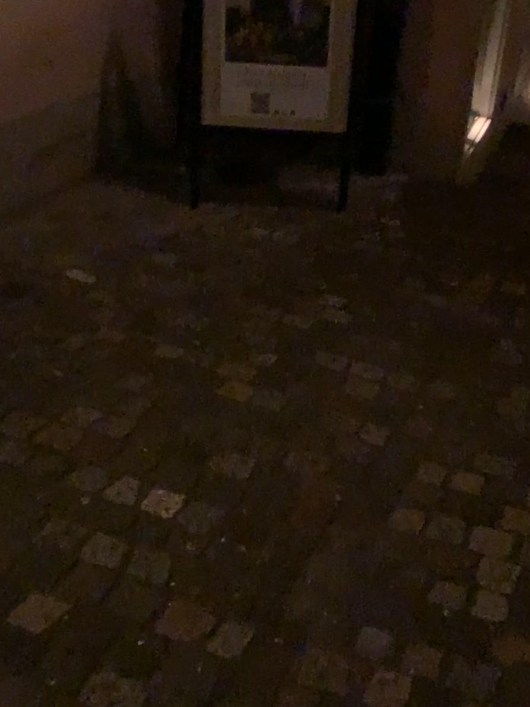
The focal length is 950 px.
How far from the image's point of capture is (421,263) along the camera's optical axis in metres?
3.38

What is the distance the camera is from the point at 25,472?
209cm

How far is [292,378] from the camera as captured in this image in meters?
2.55

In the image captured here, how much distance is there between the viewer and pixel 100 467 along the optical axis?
2.12 m

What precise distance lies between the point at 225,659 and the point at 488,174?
3.28 meters

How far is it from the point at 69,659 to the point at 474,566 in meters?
0.82

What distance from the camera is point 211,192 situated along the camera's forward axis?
3800 millimetres

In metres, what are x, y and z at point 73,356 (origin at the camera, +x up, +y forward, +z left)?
(-0.01, 2.54, 0.50)

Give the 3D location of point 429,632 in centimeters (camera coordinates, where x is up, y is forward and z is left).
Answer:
(-52, 175, -31)

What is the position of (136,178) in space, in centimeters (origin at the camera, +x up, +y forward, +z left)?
(70, 383, 51)

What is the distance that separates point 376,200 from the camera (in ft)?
12.9

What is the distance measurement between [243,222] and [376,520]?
1746 millimetres

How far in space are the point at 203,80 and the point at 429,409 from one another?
1.67m

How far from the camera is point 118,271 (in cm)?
303

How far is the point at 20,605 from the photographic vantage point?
5.71 ft

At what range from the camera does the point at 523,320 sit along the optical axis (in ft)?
9.86

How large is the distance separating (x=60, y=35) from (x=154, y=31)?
569mm
